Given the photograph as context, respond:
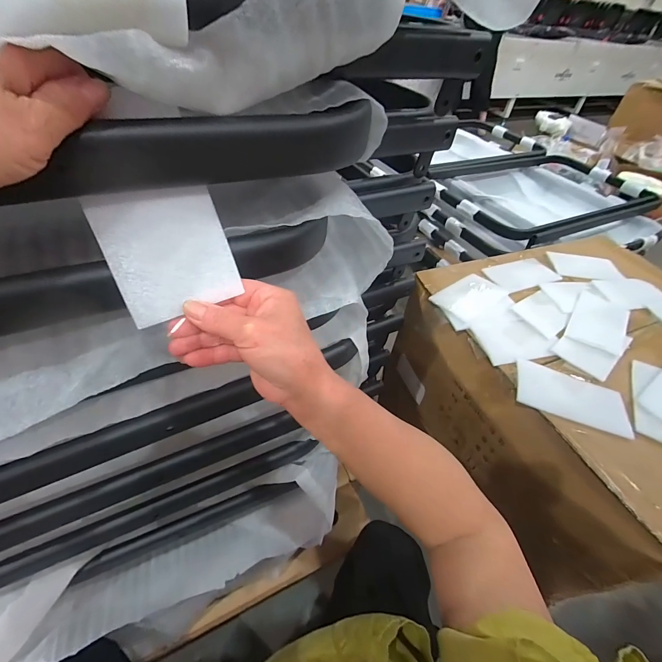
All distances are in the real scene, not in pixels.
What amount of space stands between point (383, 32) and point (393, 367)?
70.1 centimetres

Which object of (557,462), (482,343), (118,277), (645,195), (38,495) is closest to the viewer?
(118,277)

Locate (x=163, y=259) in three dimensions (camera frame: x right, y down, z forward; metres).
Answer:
(-0.117, -0.050, 0.234)

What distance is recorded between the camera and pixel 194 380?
13.73 inches

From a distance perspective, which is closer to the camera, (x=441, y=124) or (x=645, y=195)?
(x=441, y=124)

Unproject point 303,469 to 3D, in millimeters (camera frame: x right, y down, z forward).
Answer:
(-41, 206, 498)

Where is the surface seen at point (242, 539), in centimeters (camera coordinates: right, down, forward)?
(-13.9, 33.1, 52.9)

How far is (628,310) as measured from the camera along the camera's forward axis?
2.007ft

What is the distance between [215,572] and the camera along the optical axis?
0.493 meters

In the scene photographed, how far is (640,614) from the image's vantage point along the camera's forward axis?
779 mm

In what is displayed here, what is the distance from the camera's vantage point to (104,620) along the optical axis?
43.6 centimetres

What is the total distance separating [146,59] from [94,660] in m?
0.703

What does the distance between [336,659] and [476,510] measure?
0.502 feet

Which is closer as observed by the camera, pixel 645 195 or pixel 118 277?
pixel 118 277

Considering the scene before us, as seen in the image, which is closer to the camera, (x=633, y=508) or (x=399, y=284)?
(x=633, y=508)

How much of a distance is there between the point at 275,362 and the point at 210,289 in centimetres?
7.7

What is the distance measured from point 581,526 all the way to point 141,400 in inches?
21.56

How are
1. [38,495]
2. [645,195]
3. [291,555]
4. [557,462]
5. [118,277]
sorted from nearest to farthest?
[118,277], [38,495], [557,462], [291,555], [645,195]

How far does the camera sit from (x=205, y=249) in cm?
24.3

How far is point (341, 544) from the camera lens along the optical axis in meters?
0.707

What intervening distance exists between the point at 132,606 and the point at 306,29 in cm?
65.5

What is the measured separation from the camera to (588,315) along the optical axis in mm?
589

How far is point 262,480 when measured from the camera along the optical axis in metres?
0.511
